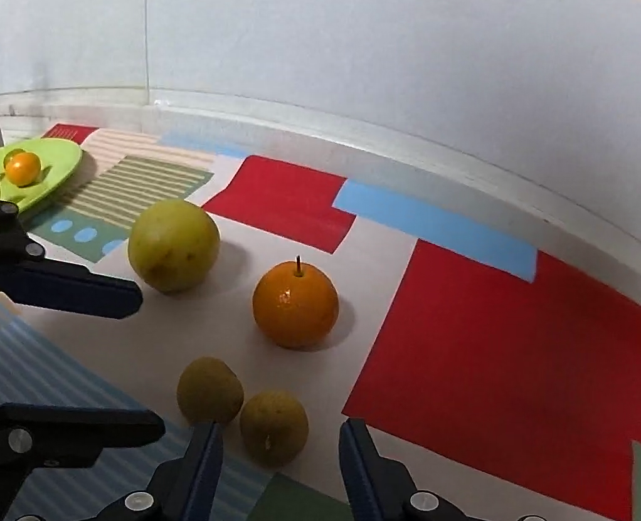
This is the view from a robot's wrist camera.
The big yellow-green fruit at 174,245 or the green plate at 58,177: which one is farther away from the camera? The green plate
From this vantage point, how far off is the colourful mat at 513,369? About 19.0 centimeters
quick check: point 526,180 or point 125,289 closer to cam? Point 125,289
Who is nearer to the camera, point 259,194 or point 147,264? Point 147,264
